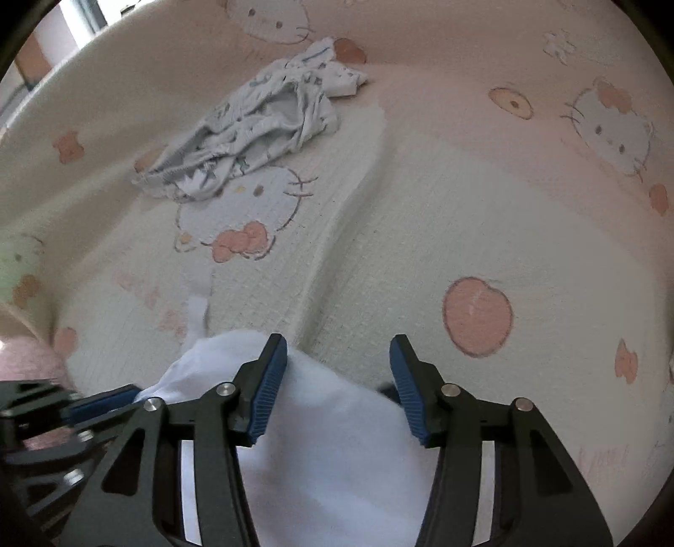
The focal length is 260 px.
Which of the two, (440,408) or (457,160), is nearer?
(440,408)

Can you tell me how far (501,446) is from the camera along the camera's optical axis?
0.056m

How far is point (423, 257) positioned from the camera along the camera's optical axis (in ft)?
0.574

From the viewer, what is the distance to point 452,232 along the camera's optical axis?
0.180 metres

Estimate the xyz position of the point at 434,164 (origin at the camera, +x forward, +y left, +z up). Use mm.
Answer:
(206, -89, 101)

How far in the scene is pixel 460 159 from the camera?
207mm

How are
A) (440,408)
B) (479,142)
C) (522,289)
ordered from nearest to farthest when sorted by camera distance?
(440,408)
(522,289)
(479,142)

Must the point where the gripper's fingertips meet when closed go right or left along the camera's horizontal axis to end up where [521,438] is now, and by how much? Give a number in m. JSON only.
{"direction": "right", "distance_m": 0.053}

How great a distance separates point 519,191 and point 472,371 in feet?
0.571

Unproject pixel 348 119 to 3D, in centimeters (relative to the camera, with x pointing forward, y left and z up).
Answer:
(23.4, -1.4, 16.4)

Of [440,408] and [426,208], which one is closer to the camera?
[440,408]

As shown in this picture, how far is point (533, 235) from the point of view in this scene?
174 millimetres

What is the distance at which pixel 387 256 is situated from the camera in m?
0.177

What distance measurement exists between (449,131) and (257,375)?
0.277m

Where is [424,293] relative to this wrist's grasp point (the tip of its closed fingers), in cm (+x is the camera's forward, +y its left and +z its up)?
(3.7, -5.8, 2.5)

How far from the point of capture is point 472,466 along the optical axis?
0.143ft

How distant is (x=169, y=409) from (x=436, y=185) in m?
0.228

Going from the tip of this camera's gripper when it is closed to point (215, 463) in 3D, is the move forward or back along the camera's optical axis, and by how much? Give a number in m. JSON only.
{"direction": "back", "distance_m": 0.084}

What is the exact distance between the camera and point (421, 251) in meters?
0.177

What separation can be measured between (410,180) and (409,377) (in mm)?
166

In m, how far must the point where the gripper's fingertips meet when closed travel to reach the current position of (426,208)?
0.129

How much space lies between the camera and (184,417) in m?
0.063

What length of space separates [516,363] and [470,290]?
0.208 ft

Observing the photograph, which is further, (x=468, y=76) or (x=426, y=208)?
(x=468, y=76)

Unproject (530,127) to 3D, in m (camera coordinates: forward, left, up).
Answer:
(0.224, -0.259, 0.198)

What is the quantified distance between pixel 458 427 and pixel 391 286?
0.117 metres

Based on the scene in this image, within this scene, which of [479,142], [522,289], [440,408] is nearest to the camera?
[440,408]
